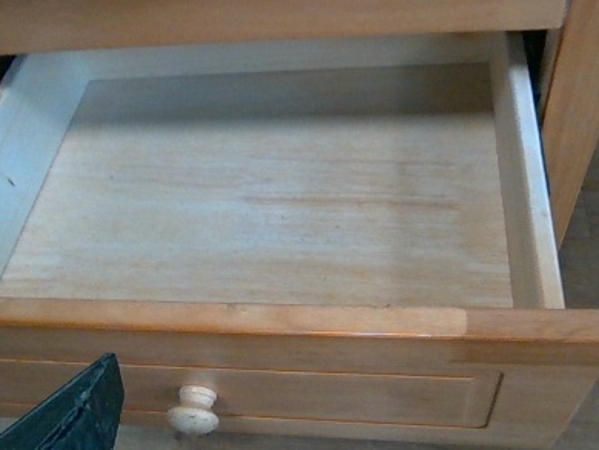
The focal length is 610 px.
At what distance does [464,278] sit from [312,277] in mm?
92

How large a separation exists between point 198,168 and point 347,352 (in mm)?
238

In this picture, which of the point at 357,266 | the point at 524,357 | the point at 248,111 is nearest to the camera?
the point at 524,357

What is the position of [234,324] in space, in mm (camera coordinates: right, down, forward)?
(-26, 41, 250)

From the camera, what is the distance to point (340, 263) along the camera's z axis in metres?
0.384

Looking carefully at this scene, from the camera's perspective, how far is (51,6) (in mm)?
342

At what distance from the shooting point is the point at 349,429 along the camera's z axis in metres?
0.336

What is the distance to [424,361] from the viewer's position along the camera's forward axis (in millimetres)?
251

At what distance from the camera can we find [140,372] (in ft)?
0.969

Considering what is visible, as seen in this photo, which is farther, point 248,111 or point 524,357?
point 248,111

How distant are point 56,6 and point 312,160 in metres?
0.189

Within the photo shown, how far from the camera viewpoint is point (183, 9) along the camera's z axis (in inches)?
13.14

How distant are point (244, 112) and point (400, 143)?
4.88 inches

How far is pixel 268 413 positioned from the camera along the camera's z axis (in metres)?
0.330

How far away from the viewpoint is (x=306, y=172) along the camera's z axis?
43.2 cm

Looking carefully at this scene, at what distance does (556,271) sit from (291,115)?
249 mm

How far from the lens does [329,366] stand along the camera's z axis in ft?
0.873

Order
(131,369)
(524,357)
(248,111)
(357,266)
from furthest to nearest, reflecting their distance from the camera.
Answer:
(248,111)
(357,266)
(131,369)
(524,357)

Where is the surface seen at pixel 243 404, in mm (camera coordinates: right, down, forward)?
(-29, 94, 320)

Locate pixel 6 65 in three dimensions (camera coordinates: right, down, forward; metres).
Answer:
(-0.211, -0.115, 0.445)

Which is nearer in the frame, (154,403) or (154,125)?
(154,403)

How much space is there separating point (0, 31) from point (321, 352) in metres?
0.272

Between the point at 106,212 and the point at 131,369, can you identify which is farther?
the point at 106,212
